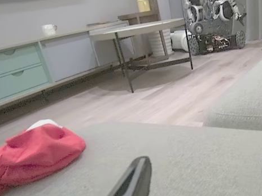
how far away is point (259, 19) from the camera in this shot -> 351 centimetres
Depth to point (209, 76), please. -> 232 centimetres
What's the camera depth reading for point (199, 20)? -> 345 centimetres
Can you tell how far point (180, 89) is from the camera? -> 213 centimetres
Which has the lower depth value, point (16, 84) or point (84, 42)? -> Point (16, 84)
